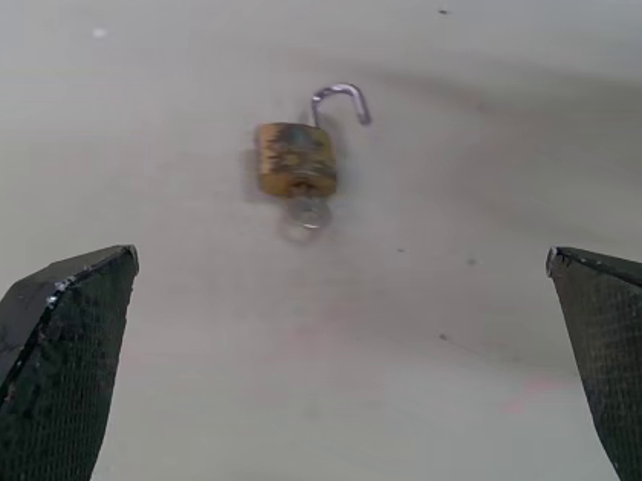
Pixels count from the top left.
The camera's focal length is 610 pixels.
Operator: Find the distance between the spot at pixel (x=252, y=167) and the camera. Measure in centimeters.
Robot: Depth: 17.7 cm.
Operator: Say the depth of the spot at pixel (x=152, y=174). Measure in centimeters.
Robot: Its depth is about 16.8 cm.
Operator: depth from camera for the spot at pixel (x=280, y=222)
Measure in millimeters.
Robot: The spot at pixel (x=280, y=222) sits about 164 mm away.
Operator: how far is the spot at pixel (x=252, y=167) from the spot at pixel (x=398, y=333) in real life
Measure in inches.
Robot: approx 2.6 in
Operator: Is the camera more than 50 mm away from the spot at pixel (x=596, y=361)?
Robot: Yes.
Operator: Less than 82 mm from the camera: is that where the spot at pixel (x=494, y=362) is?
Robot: No.
